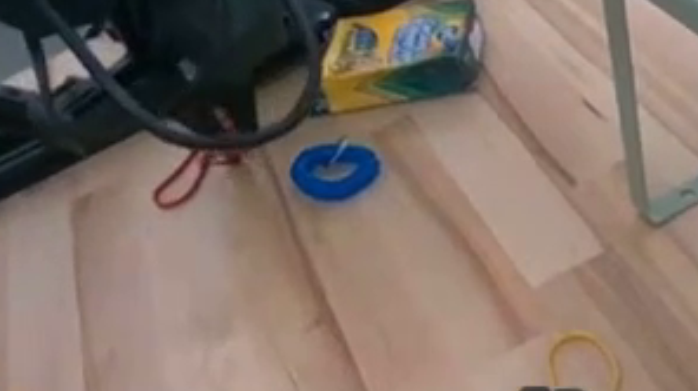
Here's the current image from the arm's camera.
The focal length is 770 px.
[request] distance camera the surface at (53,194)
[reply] ~0.590 m
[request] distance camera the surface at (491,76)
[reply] ~0.499 m
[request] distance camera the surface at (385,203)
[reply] ~0.450 m
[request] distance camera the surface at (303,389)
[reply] ~0.375 m
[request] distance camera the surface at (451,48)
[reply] ~0.489 m
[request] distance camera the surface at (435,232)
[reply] ~0.417 m
